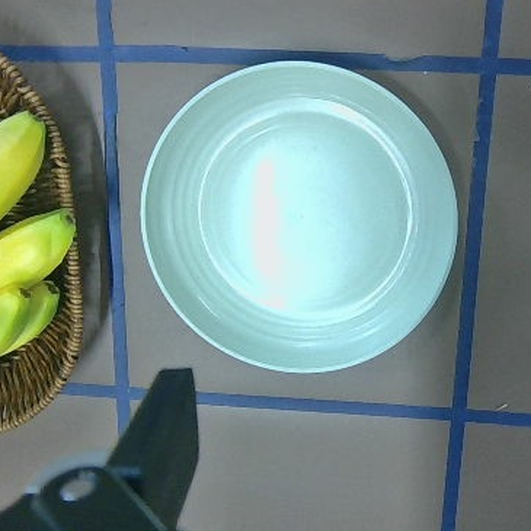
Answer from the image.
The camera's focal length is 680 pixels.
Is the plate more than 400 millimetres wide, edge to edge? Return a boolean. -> false
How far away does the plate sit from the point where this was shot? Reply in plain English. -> 438 millimetres or so.
